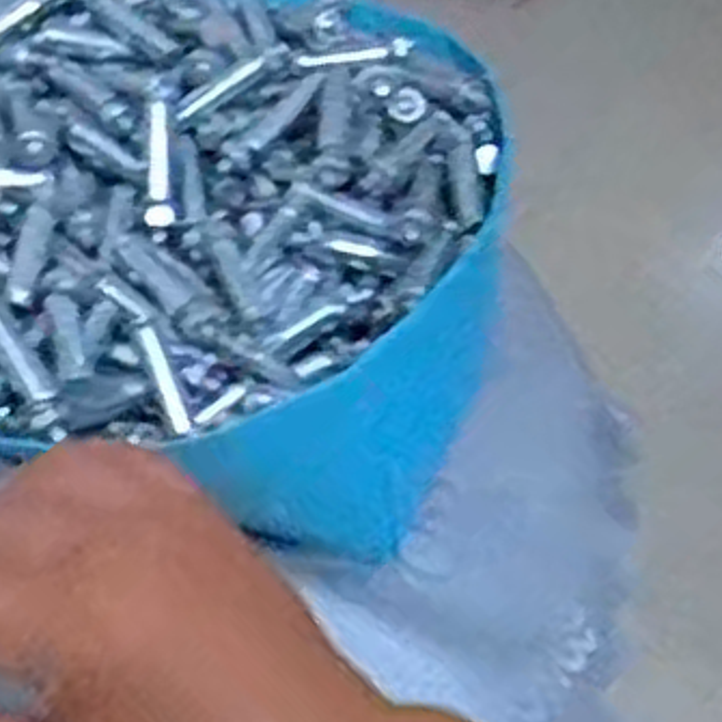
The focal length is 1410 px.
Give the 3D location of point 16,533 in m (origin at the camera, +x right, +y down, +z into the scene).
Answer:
(-0.087, 0.044, 0.351)

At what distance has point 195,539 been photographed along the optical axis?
0.36 m

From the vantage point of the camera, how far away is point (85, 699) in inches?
12.88

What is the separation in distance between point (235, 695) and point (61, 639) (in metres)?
0.04

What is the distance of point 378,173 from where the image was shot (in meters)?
0.53

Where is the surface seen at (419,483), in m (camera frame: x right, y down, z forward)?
(0.022, 0.046, 0.540)

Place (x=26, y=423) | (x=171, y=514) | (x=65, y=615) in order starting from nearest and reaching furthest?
1. (x=65, y=615)
2. (x=171, y=514)
3. (x=26, y=423)

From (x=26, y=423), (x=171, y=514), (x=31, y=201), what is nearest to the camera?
(x=171, y=514)

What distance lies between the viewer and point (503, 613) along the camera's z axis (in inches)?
20.04

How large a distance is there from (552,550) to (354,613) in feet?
0.28

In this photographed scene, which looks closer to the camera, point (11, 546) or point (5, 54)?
point (11, 546)

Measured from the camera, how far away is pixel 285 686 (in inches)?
13.40

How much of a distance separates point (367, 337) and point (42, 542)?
0.621 ft

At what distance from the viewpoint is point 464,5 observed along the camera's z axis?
2.33 meters

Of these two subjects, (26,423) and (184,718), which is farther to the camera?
(26,423)

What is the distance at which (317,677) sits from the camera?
35.1 cm

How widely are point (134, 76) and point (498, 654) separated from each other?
0.25 meters

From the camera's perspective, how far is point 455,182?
0.55 meters

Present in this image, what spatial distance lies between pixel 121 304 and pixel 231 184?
8.4cm

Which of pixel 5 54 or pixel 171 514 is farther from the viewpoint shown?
pixel 5 54

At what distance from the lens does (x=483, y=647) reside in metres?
0.50

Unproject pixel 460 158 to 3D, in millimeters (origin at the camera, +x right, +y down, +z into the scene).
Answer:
(38, -78, 547)
